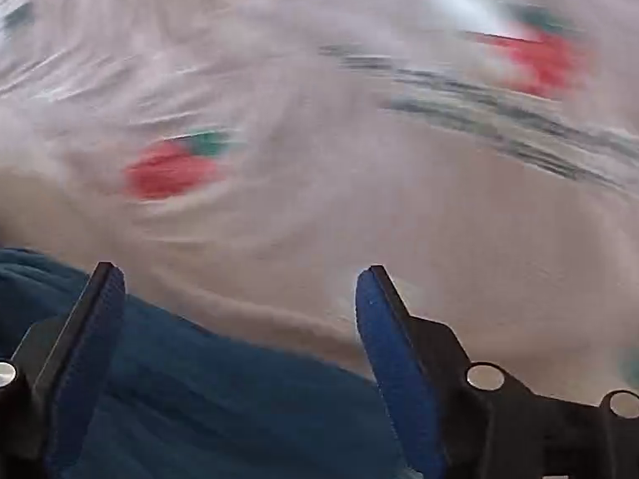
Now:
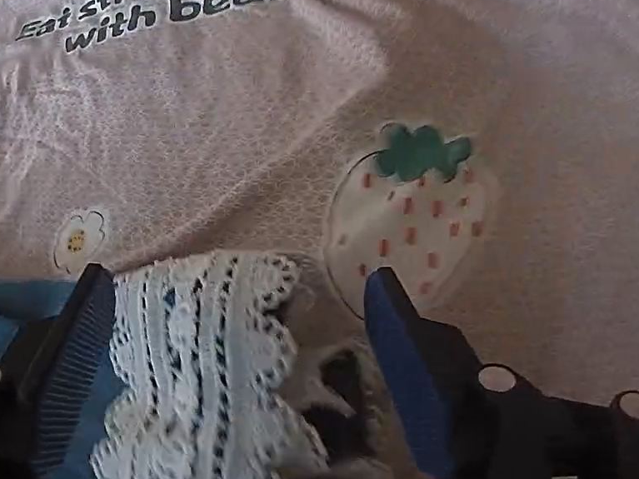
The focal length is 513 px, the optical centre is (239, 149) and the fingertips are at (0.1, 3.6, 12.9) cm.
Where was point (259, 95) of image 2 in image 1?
[554, 262]
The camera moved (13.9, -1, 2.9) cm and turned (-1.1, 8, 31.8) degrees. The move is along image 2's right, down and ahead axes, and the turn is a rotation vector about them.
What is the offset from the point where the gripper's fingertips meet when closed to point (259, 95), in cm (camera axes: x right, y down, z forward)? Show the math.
Match in image 1: (554, 262)
Lens distortion: too large to triangulate
Depth by eye ≈ 22.5 cm
Right of the camera = (x − centre x) × depth ÷ focal length = (259 − 239) × 22.5 ÷ 513 = 0.9 cm
Down from the camera = (y − centre y) × depth ÷ focal length = (95 − 149) × 22.5 ÷ 513 = -2.4 cm
From the fingertips = (right, down, depth) − fingertips = (0.9, -2.4, 22.5) − (0.1, 3.6, 12.9) = (0.8, -6.0, 9.6) cm
Would closing now pinch that exact spot? no
